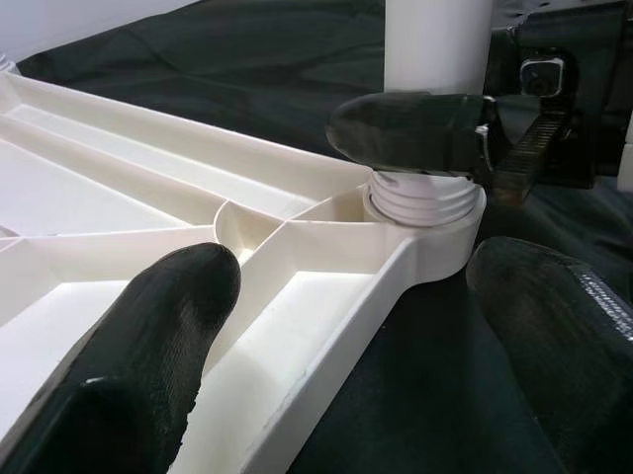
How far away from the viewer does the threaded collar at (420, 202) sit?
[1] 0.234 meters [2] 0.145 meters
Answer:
2
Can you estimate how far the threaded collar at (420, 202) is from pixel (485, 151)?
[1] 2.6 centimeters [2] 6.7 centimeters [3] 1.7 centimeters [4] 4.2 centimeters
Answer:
4
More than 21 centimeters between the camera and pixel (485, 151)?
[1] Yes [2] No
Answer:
2
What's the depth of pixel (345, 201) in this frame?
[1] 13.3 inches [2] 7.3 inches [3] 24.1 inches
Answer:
2
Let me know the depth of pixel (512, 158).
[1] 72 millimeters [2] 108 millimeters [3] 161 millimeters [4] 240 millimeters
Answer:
2
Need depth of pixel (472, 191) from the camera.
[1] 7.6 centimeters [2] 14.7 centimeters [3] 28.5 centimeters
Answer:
2
